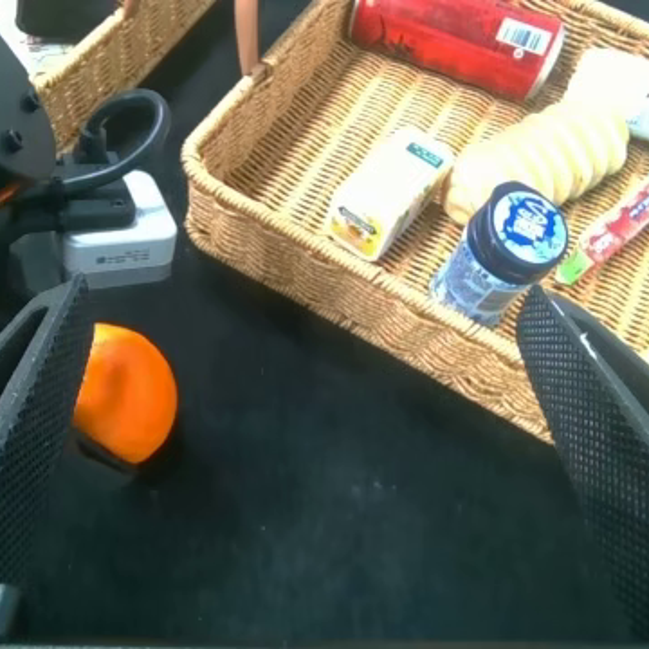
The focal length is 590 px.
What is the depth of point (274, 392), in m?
0.34
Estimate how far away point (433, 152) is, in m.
0.37
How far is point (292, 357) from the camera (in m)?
0.36
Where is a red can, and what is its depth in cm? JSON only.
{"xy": [484, 42], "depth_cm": 41.3}
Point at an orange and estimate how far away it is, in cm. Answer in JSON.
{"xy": [127, 399], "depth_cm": 27.6}
